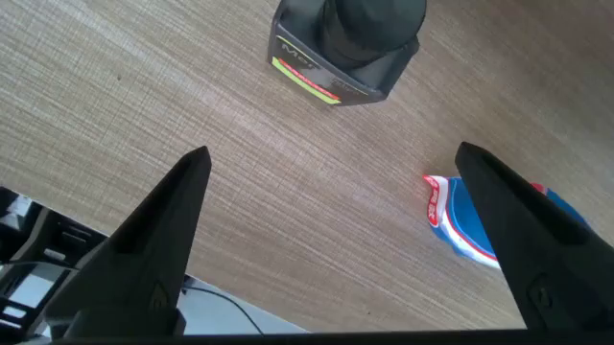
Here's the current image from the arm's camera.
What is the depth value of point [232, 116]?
~9.4 in
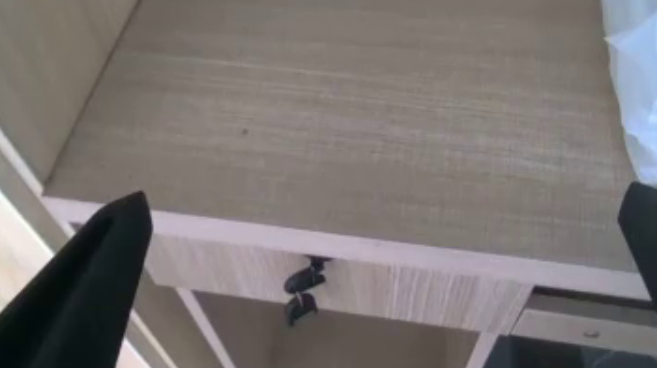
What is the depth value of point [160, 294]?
~21.9 in
